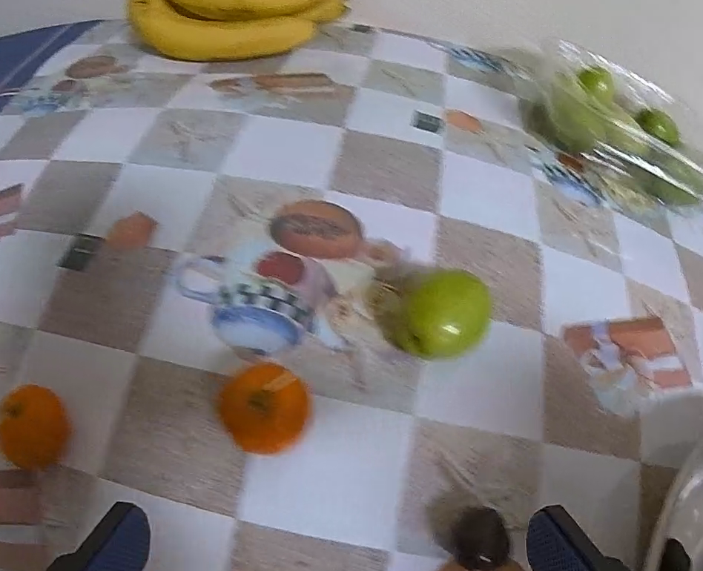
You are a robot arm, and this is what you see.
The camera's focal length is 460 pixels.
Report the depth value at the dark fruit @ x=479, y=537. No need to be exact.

It's 15 centimeters away.

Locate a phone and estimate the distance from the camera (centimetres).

No phone in view, so I can't say.

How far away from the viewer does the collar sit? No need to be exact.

This photo doesn't show any collar.

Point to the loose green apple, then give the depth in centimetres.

x=442, y=314, 19 centimeters

